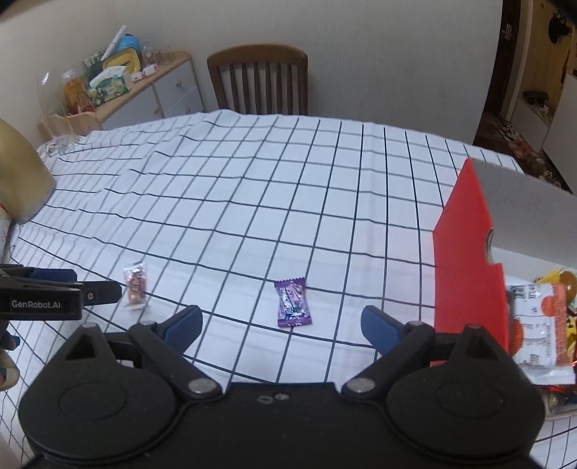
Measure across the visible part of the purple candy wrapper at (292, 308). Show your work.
Real span ≈ 4.3 cm
Opposite edges: (288, 279), (295, 326)
Apparent span = √((295 - 288)² + (326 - 279)²) = 48 px
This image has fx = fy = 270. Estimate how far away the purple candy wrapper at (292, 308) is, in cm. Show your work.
Depth = focal length · real span / apparent span = 270 · 4.3 / 48 = 24.2 cm
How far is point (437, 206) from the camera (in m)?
0.296
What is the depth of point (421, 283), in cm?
24.0
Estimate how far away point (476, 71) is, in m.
0.691
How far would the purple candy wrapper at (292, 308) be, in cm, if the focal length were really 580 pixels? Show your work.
Depth = focal length · real span / apparent span = 580 · 4.3 / 48 = 52.0 cm
